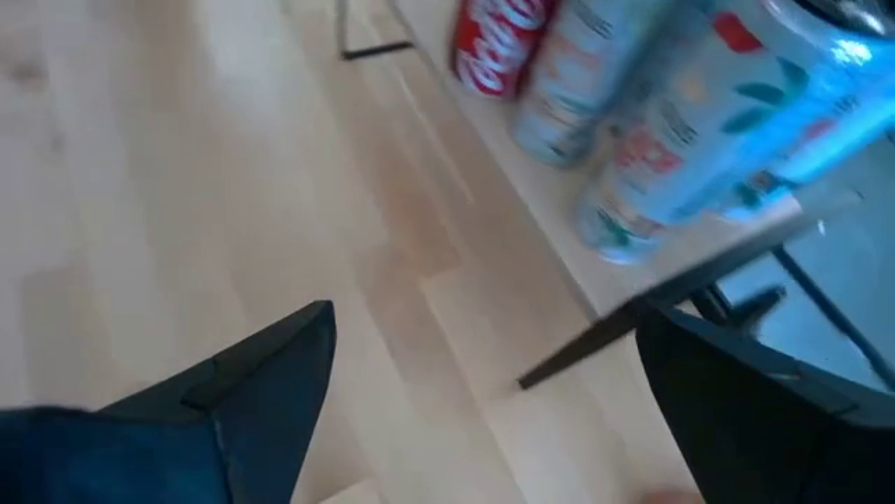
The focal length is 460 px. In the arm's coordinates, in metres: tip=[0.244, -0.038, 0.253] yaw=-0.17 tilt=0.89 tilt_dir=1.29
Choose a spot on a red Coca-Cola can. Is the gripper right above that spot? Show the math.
Red Coca-Cola can: at (501, 25)
Where the gripper would land: (411, 454)
Offset right in the image ≈ 0.028 m
Offset up in the image ≈ 0.206 m
Image right, in the arm's axes = (cos(yaw), sin(yaw)) = (cos(-0.17), sin(-0.17)) = (0.986, -0.169)
Image up, in the arm's axes = (-sin(yaw), cos(yaw)) = (0.169, 0.986)
Move = offset right · image right + offset up · image up = 0.028 · (0.986, -0.169) + 0.206 · (0.169, 0.986) = (0.062, 0.198) m
Target = tip + move = (0.244, -0.038) + (0.062, 0.198) = (0.306, 0.160) m
Length of the move = √(0.062² + 0.198²) = 0.207 m
Lined up (within 0.02 m)? 0.207 ≥ 0.02, so no
